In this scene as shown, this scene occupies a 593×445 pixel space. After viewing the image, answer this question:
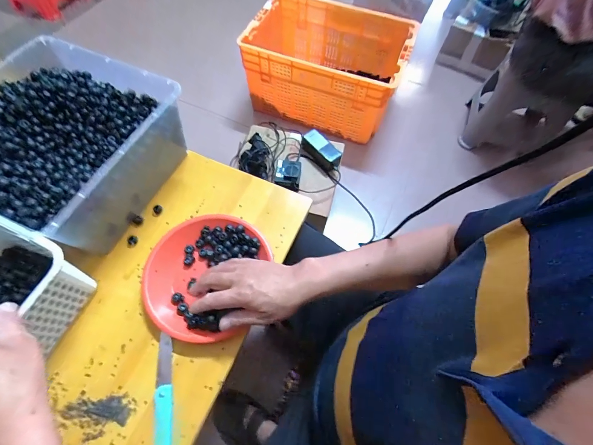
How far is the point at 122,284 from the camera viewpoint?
47.4 centimetres

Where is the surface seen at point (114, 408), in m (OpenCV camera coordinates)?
(-0.242, 0.248, 0.399)

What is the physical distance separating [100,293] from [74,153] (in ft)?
0.760

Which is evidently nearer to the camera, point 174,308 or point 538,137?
point 174,308

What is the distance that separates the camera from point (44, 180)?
0.445 m

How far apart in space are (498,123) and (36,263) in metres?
1.493

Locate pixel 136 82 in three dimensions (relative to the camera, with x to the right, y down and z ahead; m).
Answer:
(-0.277, -0.243, 0.517)

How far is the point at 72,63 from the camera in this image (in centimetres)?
53.8

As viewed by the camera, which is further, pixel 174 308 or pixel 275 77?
pixel 275 77

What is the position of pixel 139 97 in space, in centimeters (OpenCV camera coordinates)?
(-27.6, -22.1, 52.6)

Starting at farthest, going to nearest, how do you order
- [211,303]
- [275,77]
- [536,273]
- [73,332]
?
[275,77] → [73,332] → [211,303] → [536,273]

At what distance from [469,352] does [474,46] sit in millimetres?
1684

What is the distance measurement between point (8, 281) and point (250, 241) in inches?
14.24

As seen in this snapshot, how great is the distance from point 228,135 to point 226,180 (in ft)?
2.496

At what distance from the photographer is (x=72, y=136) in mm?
495

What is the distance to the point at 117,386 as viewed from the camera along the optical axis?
1.347 ft

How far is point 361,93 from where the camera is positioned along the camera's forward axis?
104.7cm

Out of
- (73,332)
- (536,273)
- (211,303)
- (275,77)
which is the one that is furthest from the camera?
(275,77)

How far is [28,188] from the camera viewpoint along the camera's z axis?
0.429 meters

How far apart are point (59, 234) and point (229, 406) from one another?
0.627 meters

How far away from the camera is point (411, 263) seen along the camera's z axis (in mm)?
406

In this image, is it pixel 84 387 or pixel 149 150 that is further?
pixel 149 150

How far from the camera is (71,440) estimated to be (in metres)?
0.384
